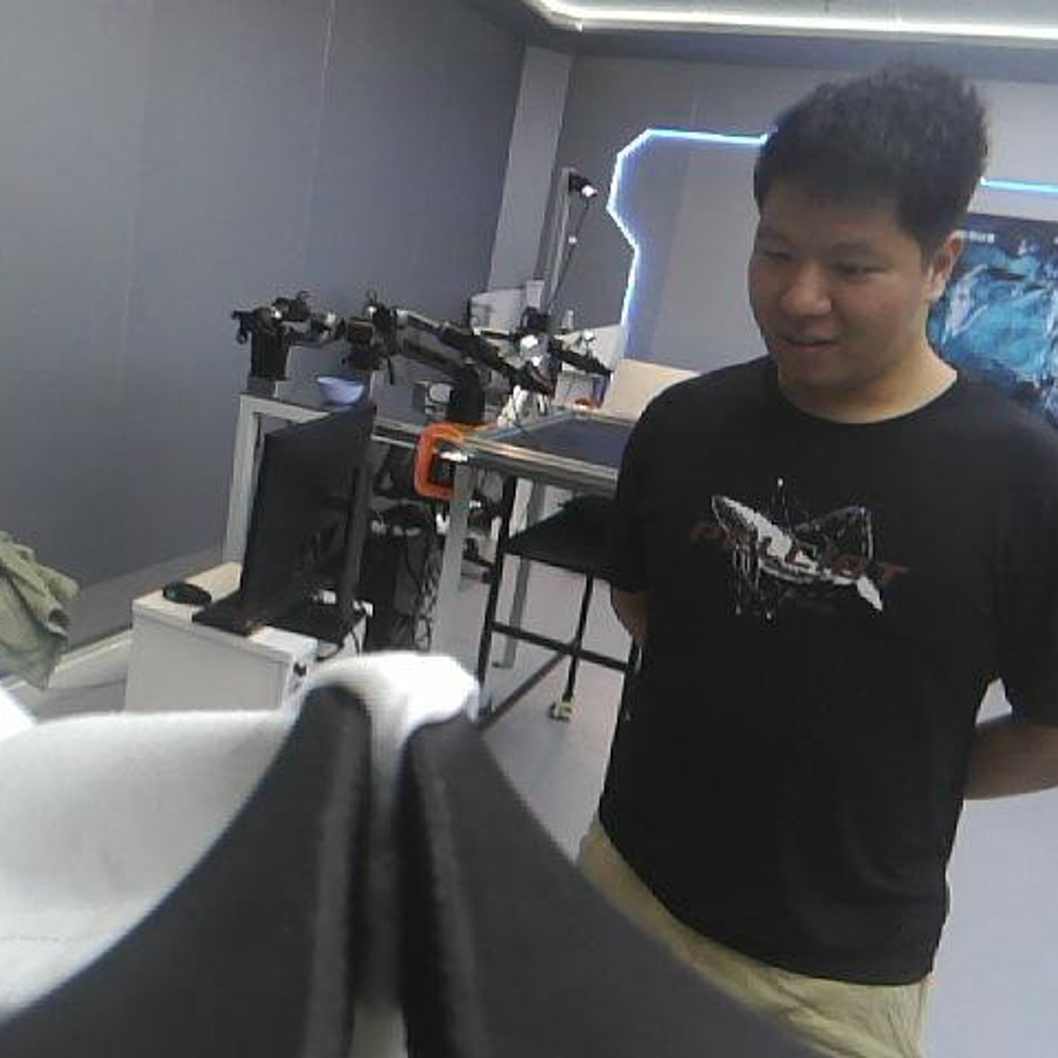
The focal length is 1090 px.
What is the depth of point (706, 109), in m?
5.269
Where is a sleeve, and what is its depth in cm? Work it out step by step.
Location: (1041, 549)
Opposite edges: (1038, 501), (1038, 721)
Span in pixels = 721 - 501 = 220 px
Actual span ≈ 18.7 cm
Depth = focal length × actual span / span in pixels = 1090 × 18.7 / 220 = 92.7 cm
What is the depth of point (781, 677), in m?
0.978
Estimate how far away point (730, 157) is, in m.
5.221
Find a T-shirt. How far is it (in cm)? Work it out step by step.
Location: (845, 578)
Opposite edges: (834, 977), (844, 423)
Span in pixels = √((844 - 834)² + (977 - 423)²) = 554 px
Actual span ≈ 50.8 cm
Depth = focal length × actual span / span in pixels = 1090 × 50.8 / 554 = 99.9 cm
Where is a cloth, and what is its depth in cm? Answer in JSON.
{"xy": [23, 596], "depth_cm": 259.4}
